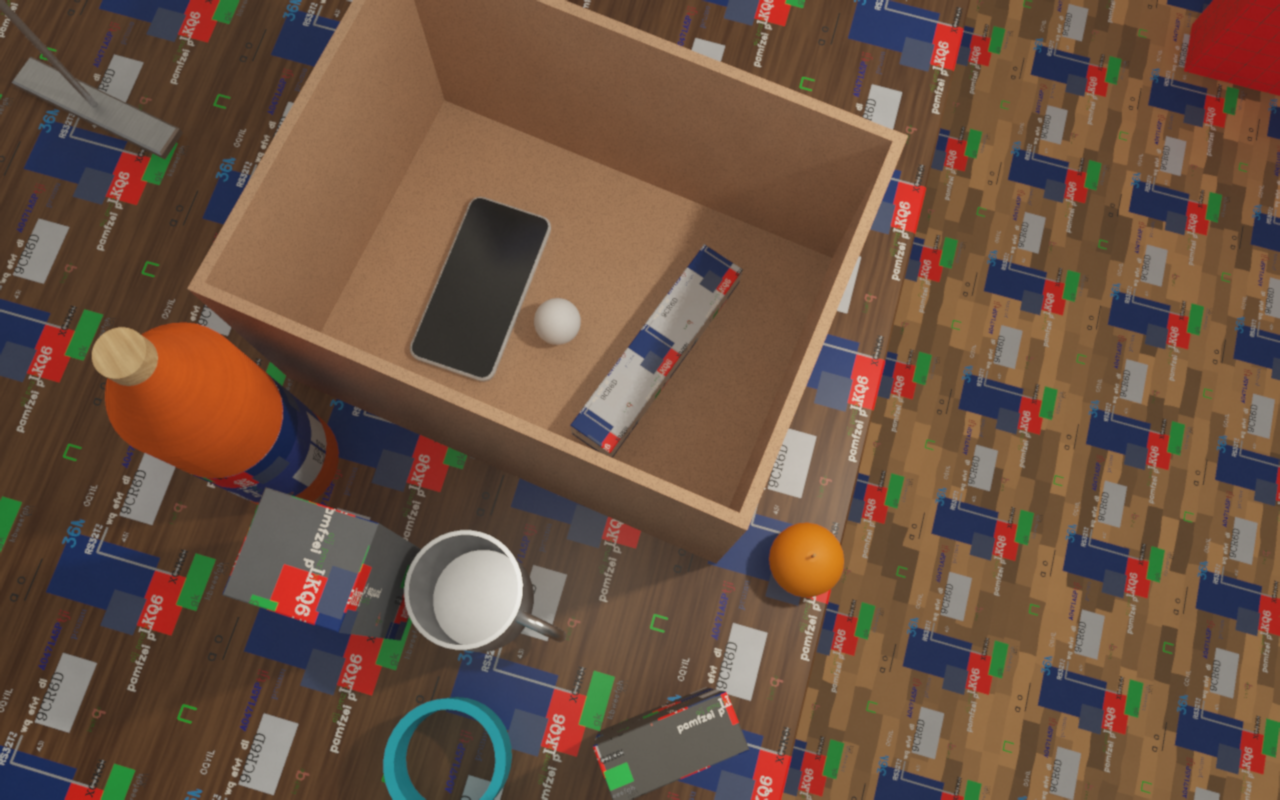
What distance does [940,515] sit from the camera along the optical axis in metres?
1.630

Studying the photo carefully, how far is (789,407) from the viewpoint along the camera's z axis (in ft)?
2.273

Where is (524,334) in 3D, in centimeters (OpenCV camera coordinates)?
(-10.1, -5.7, 92.8)

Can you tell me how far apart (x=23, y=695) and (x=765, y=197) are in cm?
72.4

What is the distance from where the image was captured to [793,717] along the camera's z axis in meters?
0.857

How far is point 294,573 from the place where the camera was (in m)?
0.679

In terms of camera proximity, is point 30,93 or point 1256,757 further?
point 1256,757

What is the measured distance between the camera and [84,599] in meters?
0.869

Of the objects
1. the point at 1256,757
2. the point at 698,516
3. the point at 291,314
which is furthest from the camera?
the point at 1256,757

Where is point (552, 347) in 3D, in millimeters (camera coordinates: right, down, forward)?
(-76, -46, 926)

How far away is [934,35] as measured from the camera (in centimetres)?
101.2

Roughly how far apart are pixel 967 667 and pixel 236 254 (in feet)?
4.066

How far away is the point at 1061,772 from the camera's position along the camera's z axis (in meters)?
1.541

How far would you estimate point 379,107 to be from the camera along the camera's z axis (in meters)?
0.854

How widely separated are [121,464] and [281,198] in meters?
0.301

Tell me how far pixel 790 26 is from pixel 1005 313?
0.857 m

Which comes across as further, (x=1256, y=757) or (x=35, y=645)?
(x=1256, y=757)
